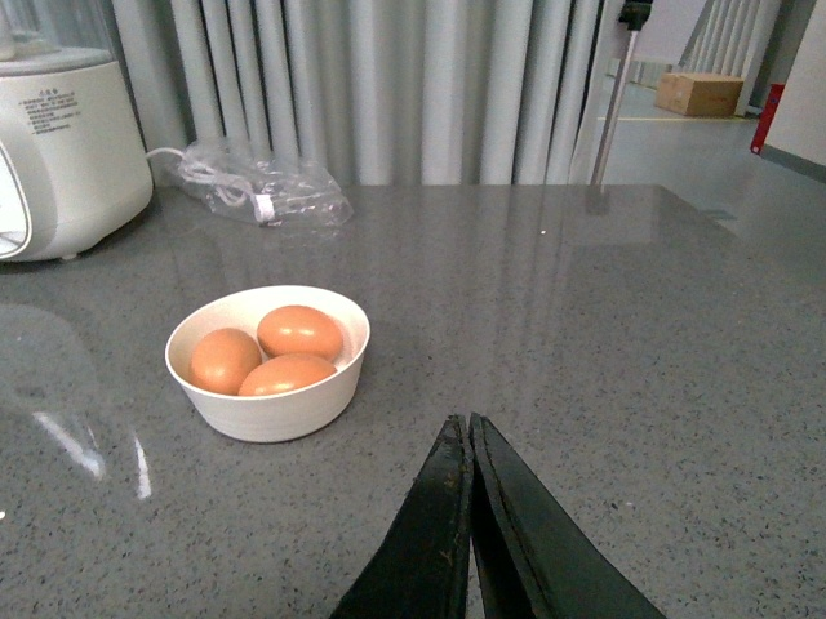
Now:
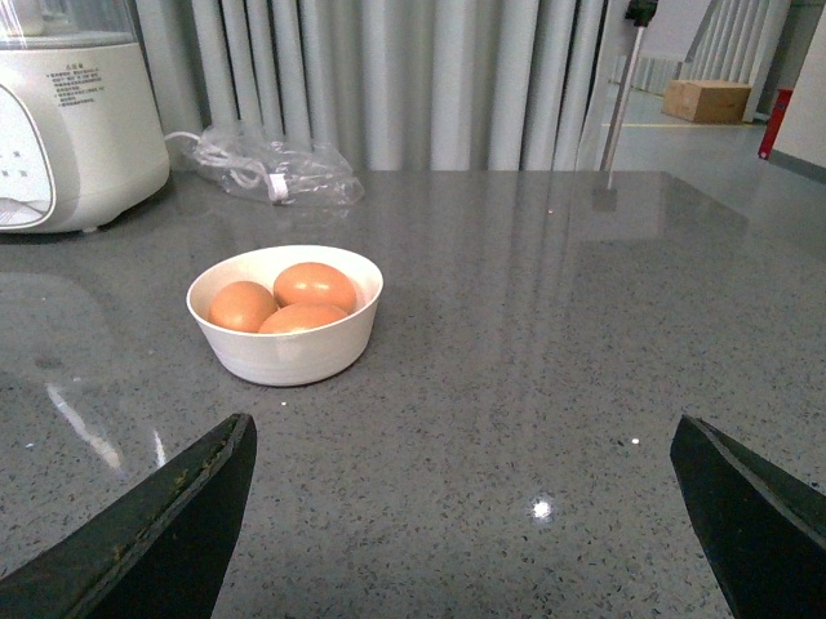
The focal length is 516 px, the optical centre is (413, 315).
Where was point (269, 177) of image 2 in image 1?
[255, 197]
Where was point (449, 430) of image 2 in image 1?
hidden
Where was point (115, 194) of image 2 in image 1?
[95, 220]
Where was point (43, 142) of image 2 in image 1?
[16, 172]
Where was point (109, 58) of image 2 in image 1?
[85, 81]
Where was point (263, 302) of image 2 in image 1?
[246, 352]
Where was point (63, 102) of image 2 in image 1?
[37, 130]
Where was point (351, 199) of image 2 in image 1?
[340, 220]
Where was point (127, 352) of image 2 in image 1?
[105, 402]
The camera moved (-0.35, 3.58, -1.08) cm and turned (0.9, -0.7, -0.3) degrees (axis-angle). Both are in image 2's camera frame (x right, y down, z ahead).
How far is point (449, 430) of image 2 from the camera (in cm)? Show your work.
In image 1: hidden, so can't triangulate
Depth ≈ 28.2 cm
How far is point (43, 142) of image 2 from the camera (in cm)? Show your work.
In image 1: (16, 172)
Lens distortion: small
Corrected for the turn = (16, 172) rotated by (-0.9, 0.7, 0.3) degrees = (28, 180)
Parallax in y = 180 - 142 = 38 px
Pixels from centre = 180 - 315 = -135 px
Depth = (focal length * move down - pixels from centre * move ahead) / parallax = (516 * 3.58 - (-135) * (-1.08)) / 38 = (1847.28 - 145.8) / 38 = 1701.48 / 38 = 44.8 cm
